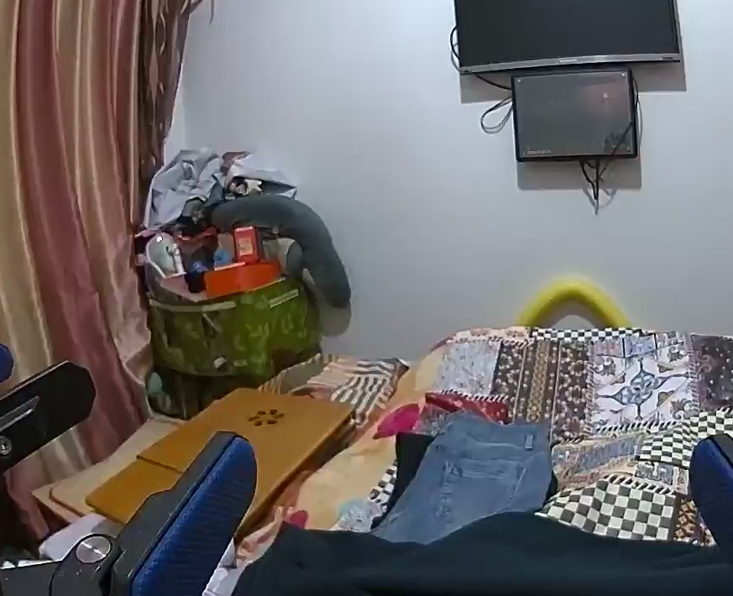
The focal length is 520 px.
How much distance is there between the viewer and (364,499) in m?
0.741

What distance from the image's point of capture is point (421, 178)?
5.975 ft

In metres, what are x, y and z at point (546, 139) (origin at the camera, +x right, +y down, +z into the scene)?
(0.553, -0.505, 1.515)

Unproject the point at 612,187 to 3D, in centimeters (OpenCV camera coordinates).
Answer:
(78.5, -36.3, 151.7)

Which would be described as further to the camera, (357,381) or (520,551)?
(357,381)

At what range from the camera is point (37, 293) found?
1.521 meters

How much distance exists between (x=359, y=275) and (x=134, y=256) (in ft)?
3.081

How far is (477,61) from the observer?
155.4 cm

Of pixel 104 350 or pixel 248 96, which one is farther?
pixel 248 96

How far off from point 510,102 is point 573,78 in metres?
0.243

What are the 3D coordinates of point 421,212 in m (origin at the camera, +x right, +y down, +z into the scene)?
(0.196, -0.307, 1.850)

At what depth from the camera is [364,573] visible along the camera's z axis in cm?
46.5

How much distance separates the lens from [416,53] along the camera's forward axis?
171.0cm

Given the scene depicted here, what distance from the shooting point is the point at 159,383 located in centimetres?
193.1

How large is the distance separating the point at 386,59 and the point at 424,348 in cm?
110.3

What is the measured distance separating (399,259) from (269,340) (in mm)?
565

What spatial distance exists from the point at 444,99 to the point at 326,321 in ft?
3.294

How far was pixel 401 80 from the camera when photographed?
1.762m

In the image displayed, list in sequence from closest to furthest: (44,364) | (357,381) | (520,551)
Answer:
(520,551) < (357,381) < (44,364)

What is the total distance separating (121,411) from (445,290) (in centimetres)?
129.5

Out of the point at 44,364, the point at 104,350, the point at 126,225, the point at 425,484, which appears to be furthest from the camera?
the point at 126,225

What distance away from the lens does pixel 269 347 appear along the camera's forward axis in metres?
1.820

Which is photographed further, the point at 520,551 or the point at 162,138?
the point at 162,138
